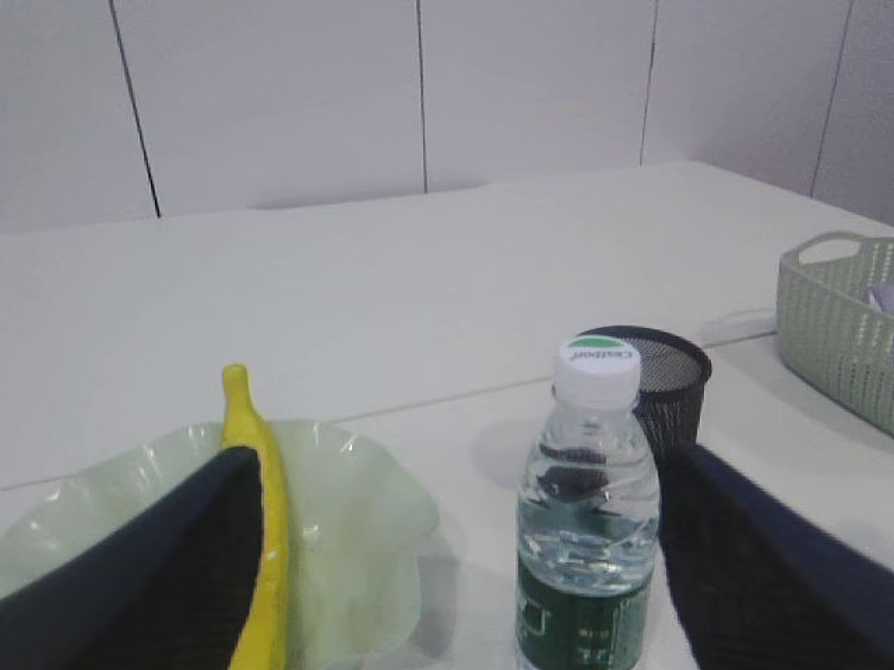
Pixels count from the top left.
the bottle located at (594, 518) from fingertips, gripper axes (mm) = right 53, down 96, forward 118
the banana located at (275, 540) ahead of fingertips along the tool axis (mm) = 196
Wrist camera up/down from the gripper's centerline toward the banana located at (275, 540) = down
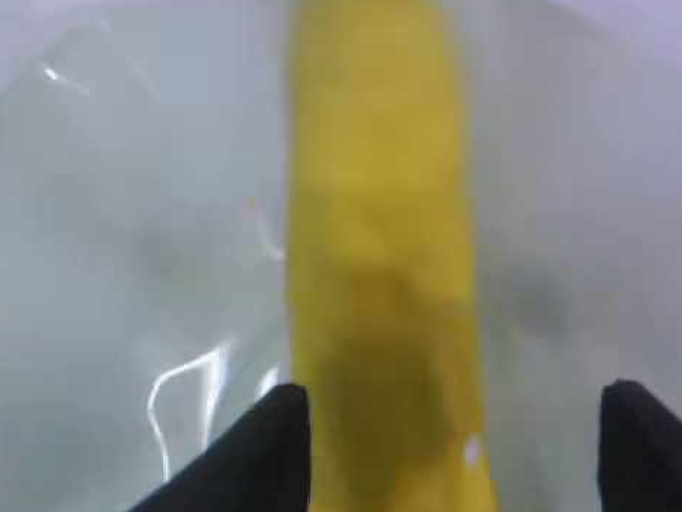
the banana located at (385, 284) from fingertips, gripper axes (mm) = left 17, up 2, forward 56
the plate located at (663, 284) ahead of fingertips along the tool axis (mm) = 86
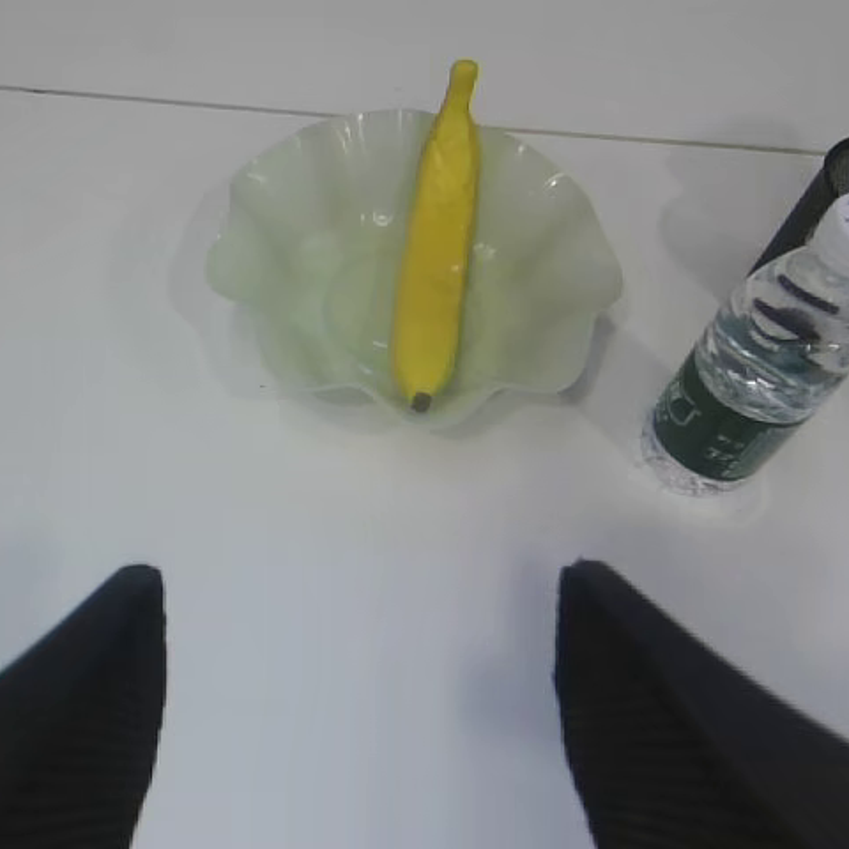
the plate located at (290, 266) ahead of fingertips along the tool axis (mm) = 396
